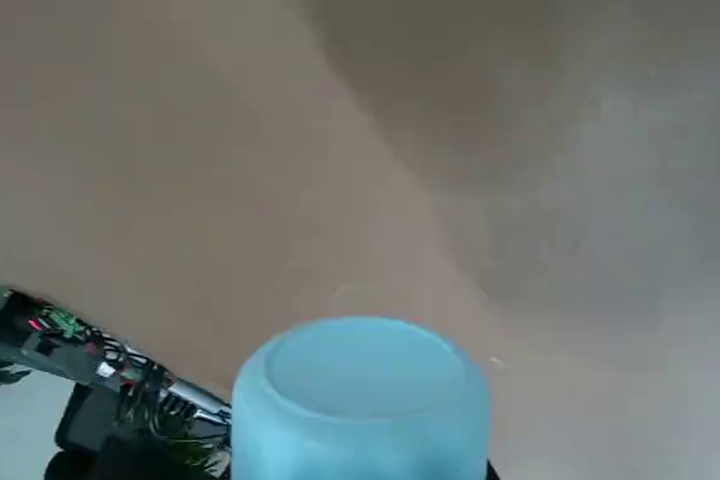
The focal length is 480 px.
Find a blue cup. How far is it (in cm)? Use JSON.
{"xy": [361, 434], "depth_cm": 8.8}
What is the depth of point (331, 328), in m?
0.119
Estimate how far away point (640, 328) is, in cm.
22.4
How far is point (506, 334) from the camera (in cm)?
26.9
